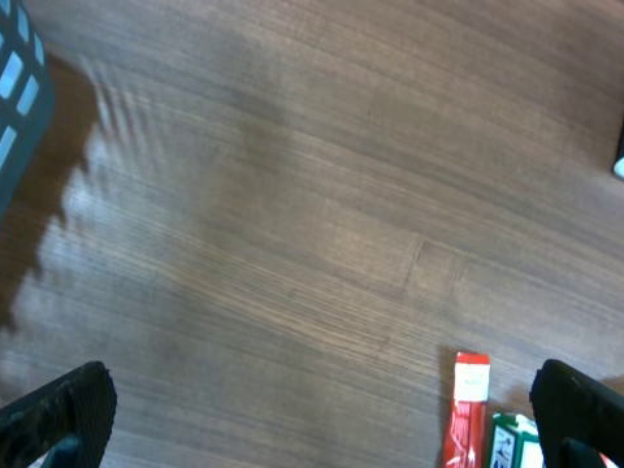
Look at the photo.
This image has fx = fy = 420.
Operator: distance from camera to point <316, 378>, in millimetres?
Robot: 291 millimetres, roughly.
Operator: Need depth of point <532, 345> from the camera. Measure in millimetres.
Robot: Depth: 318 millimetres.
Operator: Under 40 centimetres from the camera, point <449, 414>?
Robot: Yes
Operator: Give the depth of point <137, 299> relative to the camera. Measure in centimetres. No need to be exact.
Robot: 28 centimetres, roughly.
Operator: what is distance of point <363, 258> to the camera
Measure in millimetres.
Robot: It's 308 millimetres away.
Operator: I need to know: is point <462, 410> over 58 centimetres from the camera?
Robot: No
